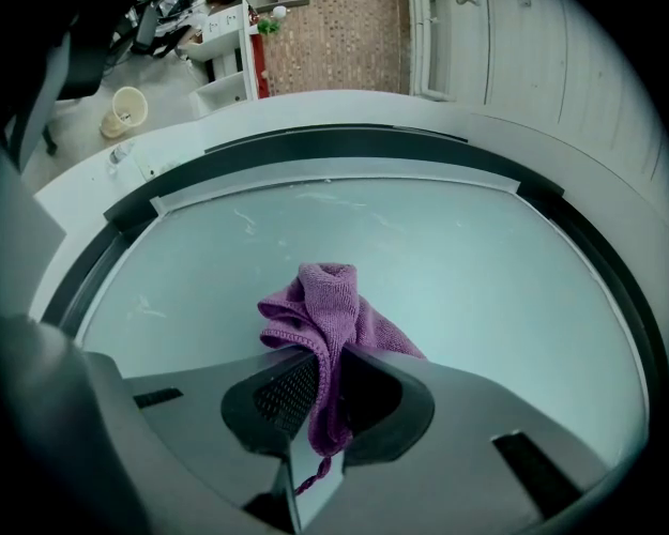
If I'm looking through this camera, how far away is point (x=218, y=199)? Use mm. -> Looks like 356mm.
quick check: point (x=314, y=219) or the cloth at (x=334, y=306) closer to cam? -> The closer one is the cloth at (x=334, y=306).
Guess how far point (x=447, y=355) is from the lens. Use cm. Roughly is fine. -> I'd estimate 11cm.
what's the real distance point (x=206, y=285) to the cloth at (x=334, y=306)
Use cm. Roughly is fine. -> That's roughly 17cm.
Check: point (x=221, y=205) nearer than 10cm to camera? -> No.
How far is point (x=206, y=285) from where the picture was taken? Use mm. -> Around 168mm.
